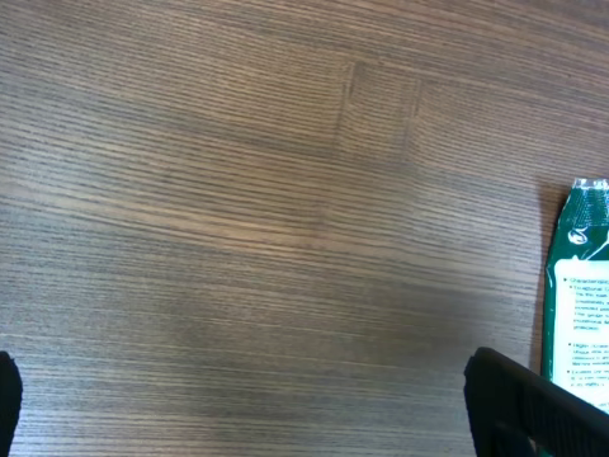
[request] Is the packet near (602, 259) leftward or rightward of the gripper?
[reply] right
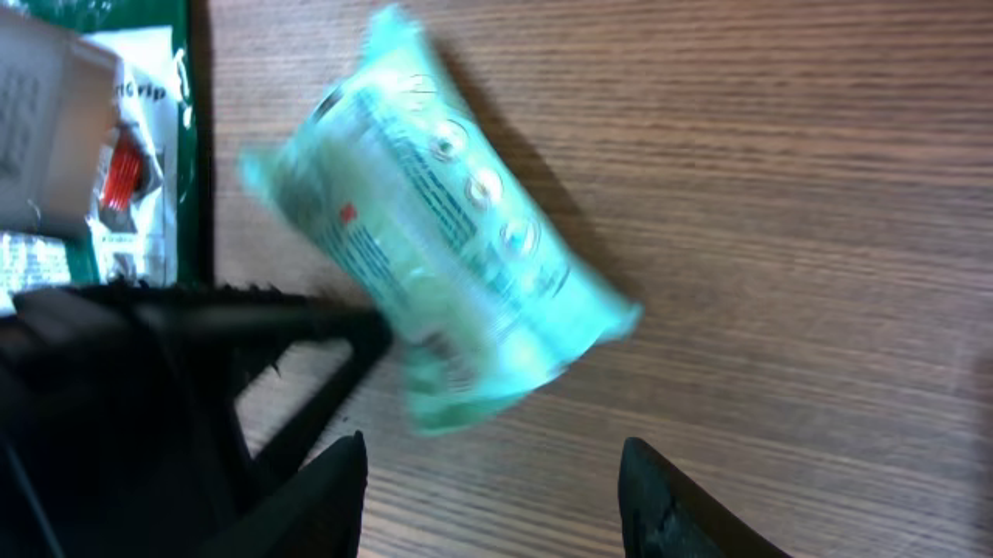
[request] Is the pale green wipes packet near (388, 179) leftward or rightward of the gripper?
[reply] left
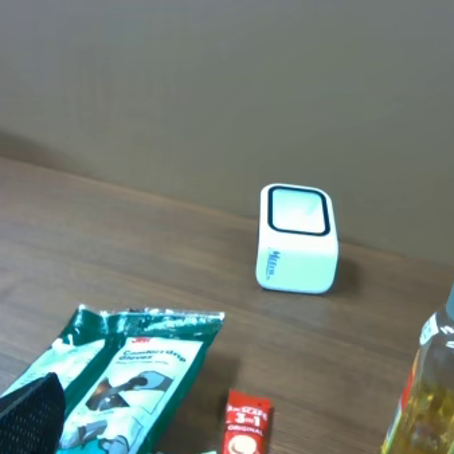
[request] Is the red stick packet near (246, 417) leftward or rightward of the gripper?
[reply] left
